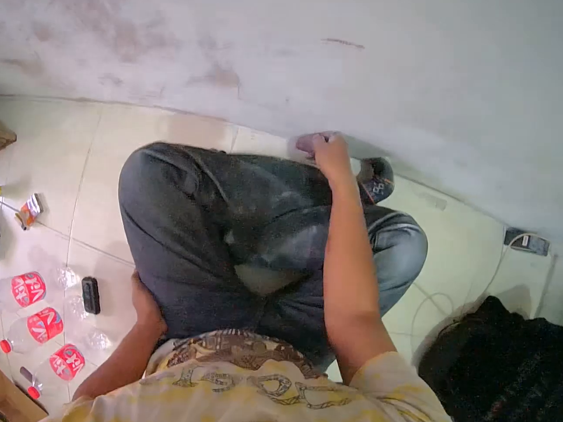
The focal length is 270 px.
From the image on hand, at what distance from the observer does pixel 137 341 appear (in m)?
0.373

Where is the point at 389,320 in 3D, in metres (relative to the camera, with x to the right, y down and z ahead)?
(0.300, 0.292, 0.644)

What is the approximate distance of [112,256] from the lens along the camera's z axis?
0.596 m

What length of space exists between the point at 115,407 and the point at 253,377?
0.152 meters

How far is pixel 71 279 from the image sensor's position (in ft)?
1.896

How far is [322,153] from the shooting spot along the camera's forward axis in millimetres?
448

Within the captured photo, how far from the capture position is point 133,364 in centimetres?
35.4

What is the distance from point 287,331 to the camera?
46.5 centimetres

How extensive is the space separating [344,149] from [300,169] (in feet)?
0.366

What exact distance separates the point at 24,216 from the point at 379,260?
3.322 feet

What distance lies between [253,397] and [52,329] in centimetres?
57.4

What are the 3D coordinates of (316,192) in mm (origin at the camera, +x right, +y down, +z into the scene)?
(69, -37, 528)

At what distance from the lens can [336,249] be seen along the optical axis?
1.322 ft

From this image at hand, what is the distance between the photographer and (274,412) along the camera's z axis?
195 millimetres

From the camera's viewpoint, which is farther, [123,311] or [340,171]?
[123,311]

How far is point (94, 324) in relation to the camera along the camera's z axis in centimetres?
58.9

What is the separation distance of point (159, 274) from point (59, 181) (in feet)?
1.690

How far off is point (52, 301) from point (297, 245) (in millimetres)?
765

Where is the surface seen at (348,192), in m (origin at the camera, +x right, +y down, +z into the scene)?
(0.109, -0.030, 0.423)
